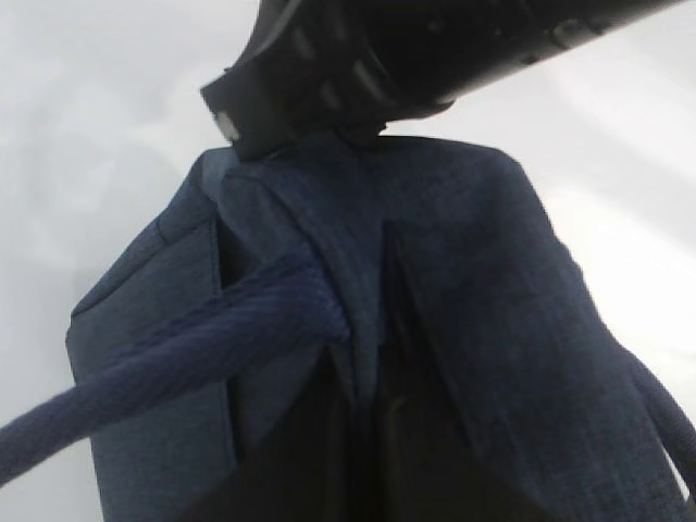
Q1. What is the distance between the camera and the spot at pixel x=662, y=193 in centimeters? Round it.
A1. 39

Q2. Under 59 centimeters from the camera, the spot at pixel x=218, y=60? Write 1 for yes and 0 for no.
A2. 1

Q3. Depth of the spot at pixel x=668, y=263 from the viewer in centimeters? Round it.
A3. 37

Q4. Depth of the spot at pixel x=10, y=287 from the viewer in centimeters? Round it.
A4. 26

Q5. I'm wondering how far the spot at pixel x=668, y=263 is from the spot at pixel x=541, y=173. Report lengths in centimeters. Round it.
A5. 11

